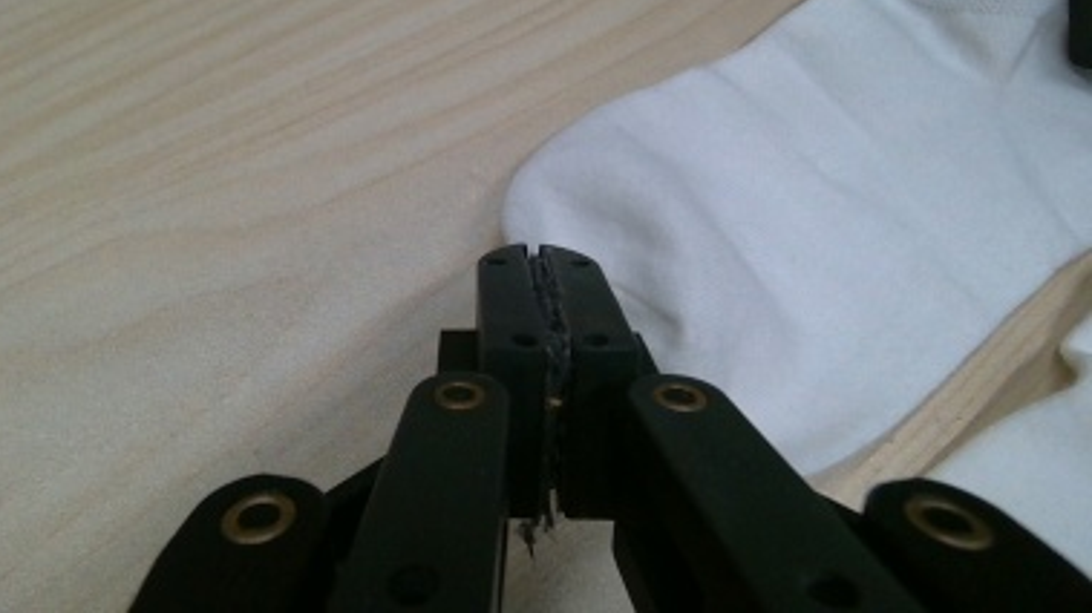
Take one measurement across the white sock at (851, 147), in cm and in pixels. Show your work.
Actual size ~ 8.1 cm
Opposite edges: (753, 42), (1005, 312)
Size in pixels = sqrt((1005 - 753)**2 + (312 - 42)**2) = 369 px
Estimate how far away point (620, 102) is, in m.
0.136
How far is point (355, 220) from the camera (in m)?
0.122
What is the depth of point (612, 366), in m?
0.075
